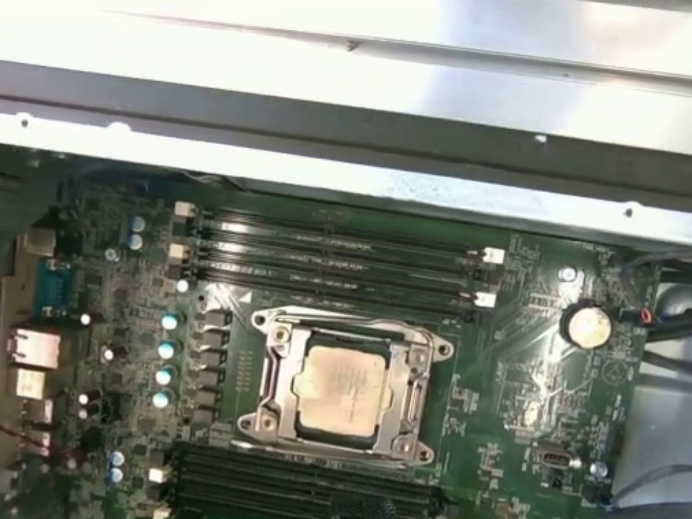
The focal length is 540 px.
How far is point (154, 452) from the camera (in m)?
0.277
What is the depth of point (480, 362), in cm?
27.5
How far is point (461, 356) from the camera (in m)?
0.275
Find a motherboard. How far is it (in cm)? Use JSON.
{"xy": [267, 355], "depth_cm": 27.8}
